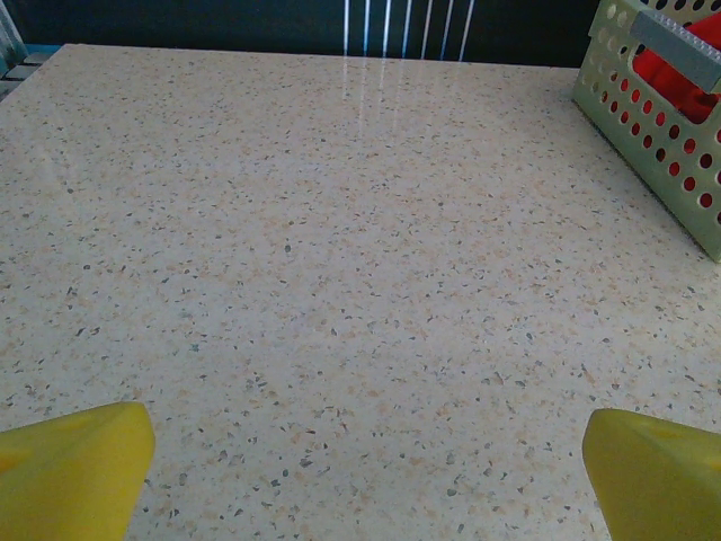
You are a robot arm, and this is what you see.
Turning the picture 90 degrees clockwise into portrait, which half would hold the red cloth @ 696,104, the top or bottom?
Bottom
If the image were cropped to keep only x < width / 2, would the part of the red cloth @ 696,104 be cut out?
Yes
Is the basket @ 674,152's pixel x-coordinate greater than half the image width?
Yes
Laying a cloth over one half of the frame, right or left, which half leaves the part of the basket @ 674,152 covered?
Right
